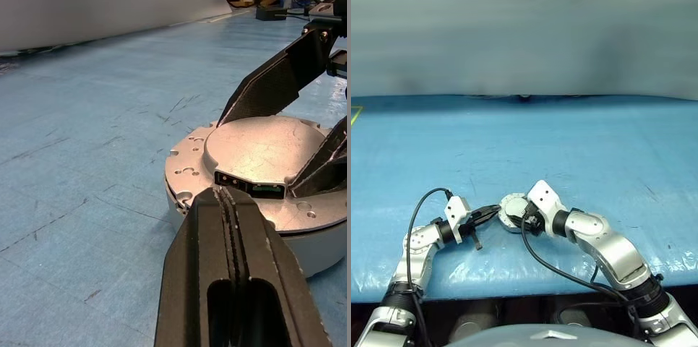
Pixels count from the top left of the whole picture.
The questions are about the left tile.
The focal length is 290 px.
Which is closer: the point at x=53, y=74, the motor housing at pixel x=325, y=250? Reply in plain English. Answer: I'd say the motor housing at pixel x=325, y=250.
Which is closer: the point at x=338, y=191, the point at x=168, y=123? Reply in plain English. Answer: I'd say the point at x=338, y=191.
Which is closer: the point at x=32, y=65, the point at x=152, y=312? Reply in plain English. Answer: I'd say the point at x=152, y=312.
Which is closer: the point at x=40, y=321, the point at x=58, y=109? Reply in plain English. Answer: I'd say the point at x=40, y=321.
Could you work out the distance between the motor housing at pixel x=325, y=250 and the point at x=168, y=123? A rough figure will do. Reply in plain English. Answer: 17 centimeters
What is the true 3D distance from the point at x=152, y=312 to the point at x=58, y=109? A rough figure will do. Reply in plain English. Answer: Around 23 centimeters, point to point.
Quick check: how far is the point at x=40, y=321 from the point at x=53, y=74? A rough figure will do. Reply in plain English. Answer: I'd say 36 centimeters.
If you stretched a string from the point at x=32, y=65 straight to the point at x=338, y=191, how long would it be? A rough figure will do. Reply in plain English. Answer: My estimate is 47 centimeters.
